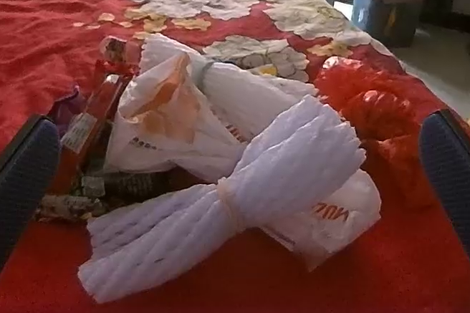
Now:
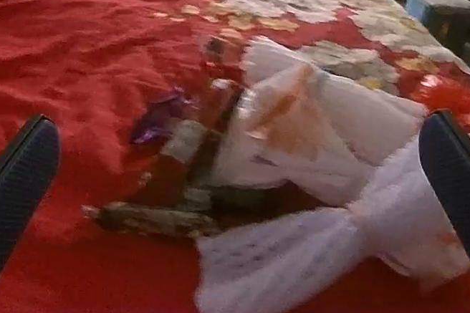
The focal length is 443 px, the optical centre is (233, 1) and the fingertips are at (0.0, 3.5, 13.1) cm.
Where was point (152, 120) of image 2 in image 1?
[58, 119]
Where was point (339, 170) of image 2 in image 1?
[220, 152]
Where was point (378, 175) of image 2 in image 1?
[246, 152]
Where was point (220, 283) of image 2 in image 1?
[100, 258]
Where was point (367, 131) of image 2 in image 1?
[247, 113]
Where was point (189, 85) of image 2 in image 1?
[91, 84]
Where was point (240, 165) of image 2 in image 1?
[125, 150]
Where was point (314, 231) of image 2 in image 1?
[183, 207]
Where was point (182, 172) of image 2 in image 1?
[77, 162]
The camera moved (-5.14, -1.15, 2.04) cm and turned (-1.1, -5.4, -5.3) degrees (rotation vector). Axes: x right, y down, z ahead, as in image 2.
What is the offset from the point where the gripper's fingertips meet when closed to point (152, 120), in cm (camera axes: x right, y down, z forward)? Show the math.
Same point in image 1: (58, 119)
Lens distortion: too large to triangulate
Depth ~ 28.2 cm
Right of the camera ~ -5.4 cm
Down from the camera ~ 7.9 cm
Offset = (right, down, depth) - fingertips = (-5.4, 7.9, 28.2) - (0.0, 3.5, 13.1) = (-5.4, 4.4, 15.1) cm
Between the fingers? no
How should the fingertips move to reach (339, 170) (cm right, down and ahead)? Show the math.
Same point in image 1: (220, 152)
Lens distortion: too large to triangulate
Depth ~ 22.4 cm
Right of the camera ~ 5.7 cm
Down from the camera ~ 9.3 cm
Offset = (right, down, depth) - fingertips = (5.7, 9.3, 22.4) - (0.0, 3.5, 13.1) = (5.7, 5.8, 9.3) cm
Between the fingers? no
